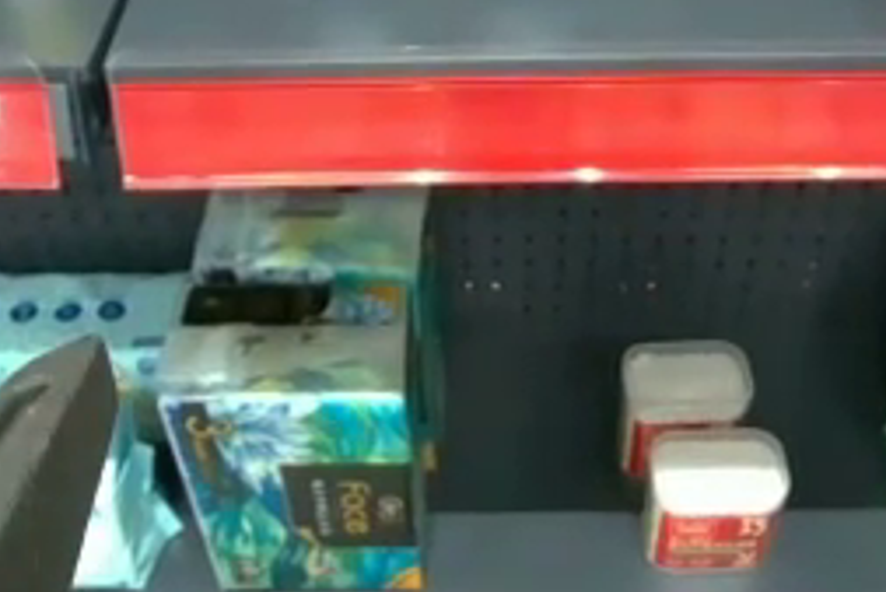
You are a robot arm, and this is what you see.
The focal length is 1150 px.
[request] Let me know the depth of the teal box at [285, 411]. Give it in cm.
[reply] 60.0
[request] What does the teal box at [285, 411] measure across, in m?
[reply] 0.130
